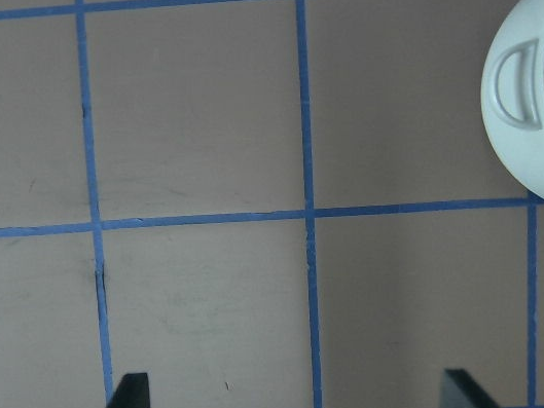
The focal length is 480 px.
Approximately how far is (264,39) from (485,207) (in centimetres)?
29.9

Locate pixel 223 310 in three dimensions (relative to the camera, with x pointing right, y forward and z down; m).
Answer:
(-0.055, 0.533, 0.121)

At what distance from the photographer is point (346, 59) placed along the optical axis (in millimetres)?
512

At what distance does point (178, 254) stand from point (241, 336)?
0.383ft

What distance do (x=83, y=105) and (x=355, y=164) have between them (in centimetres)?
30.5

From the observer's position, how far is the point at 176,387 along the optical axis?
54.0 centimetres

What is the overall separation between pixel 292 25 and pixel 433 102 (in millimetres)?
171

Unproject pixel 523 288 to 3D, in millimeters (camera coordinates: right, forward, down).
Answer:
(275, 528, 92)

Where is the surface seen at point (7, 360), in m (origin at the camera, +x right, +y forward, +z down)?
(-0.307, 0.540, 0.182)

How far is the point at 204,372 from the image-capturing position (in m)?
0.538

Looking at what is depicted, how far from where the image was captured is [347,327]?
20.99 inches

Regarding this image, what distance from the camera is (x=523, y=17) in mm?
414

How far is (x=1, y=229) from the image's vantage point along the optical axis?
529mm

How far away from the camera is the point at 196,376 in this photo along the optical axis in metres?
0.539

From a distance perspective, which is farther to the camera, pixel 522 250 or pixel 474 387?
pixel 522 250

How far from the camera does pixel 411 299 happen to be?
0.530 meters

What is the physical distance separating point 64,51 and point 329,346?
1.440ft

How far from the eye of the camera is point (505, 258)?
1.725ft

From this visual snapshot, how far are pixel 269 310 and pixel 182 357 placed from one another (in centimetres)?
11.4
